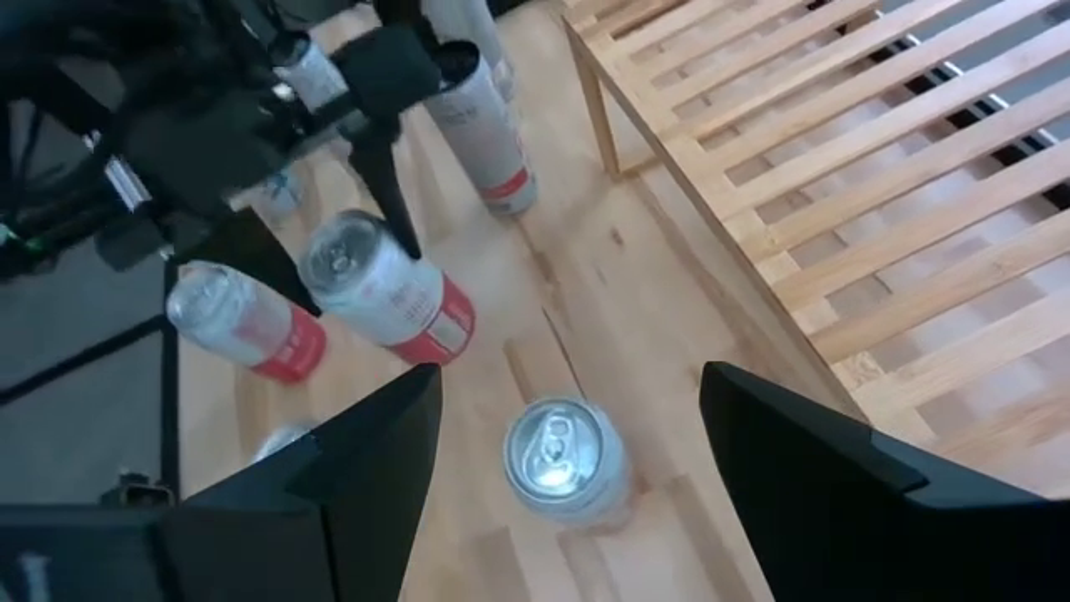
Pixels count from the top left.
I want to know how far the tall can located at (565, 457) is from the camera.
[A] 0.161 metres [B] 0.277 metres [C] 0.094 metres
B
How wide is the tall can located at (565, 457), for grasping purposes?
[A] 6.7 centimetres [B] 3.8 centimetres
A
